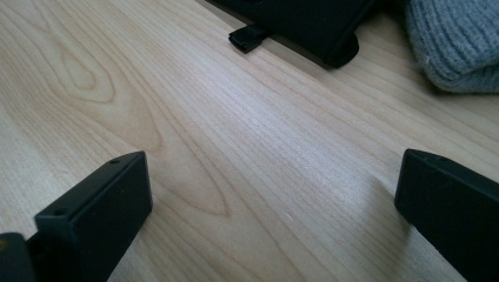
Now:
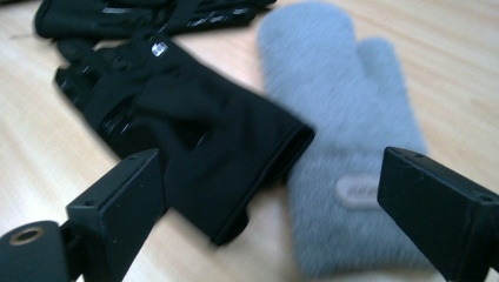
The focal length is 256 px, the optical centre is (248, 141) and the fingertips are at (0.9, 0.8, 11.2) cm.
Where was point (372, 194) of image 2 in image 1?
out of view
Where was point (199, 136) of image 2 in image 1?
out of view
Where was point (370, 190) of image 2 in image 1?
out of view
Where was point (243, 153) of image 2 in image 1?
out of view
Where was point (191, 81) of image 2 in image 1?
out of view
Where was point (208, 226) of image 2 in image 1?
[319, 47]
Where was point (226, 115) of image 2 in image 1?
out of view
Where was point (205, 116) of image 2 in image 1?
out of view
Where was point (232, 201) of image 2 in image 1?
[342, 20]
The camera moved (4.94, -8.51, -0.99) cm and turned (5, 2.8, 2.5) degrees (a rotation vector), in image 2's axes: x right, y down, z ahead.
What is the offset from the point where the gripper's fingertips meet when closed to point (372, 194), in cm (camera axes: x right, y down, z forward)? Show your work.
Same point in image 1: out of view, so can't triangulate
Estimated depth ~ 13.5 cm
Right of the camera = (x - centre x) * depth / focal length = (372 - 248) * 13.5 / 256 = 6.5 cm
Down from the camera = (y - centre y) * depth / focal length = (194 - 141) * 13.5 / 256 = 2.8 cm
From the fingertips = (right, down, depth) - fingertips = (6.5, 2.8, 13.5) - (0.9, 0.8, 11.2) = (5.6, 2.0, 2.3) cm
Would closing now pinch that exact spot? no
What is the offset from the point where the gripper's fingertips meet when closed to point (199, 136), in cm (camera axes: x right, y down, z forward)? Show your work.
Same point in image 1: out of view, so can't triangulate
Estimated depth ~ 16.2 cm
Right of the camera = (x - centre x) * depth / focal length = (199 - 248) * 16.2 / 256 = -3.1 cm
Down from the camera = (y - centre y) * depth / focal length = (136 - 141) * 16.2 / 256 = -0.3 cm
From the fingertips = (right, down, depth) - fingertips = (-3.1, -0.3, 16.2) - (0.9, 0.8, 11.2) = (-4.0, -1.1, 5.0) cm
Would closing now pinch that exact spot? no
